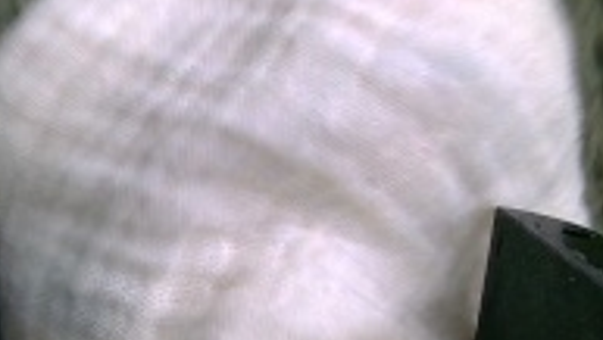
Q1. please estimate depth for the spot at pixel <201, 213>
[m] Just the number.
A1. 0.099

Q2. I'm trying to tell which is farther from the camera, the spot at pixel <588, 29> or the spot at pixel <520, 288>.
A2. spot at pixel <588, 29>

Q3. Out of the spot at pixel <242, 194> and the spot at pixel <23, 1>, which one is the farther away?
A3. spot at pixel <23, 1>

Q4. Can you tell how far the spot at pixel <232, 238> is from the camera (m)? Just the number.
A4. 0.100

Q5. Now find how far the spot at pixel <201, 213> is from the spot at pixel <520, 288>. [m] Just the number.
A5. 0.045

